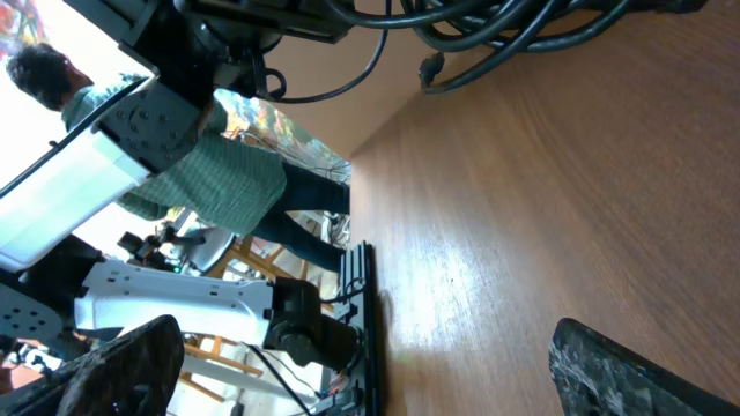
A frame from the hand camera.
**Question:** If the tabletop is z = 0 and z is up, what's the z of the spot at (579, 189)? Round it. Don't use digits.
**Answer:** zero centimetres

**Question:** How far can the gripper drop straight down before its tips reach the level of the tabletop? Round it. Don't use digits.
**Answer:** thirty centimetres

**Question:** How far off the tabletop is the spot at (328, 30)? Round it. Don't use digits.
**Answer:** thirty-three centimetres

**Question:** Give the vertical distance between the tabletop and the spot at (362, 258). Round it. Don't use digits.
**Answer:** two centimetres

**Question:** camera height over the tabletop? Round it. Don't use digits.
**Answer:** thirty-six centimetres

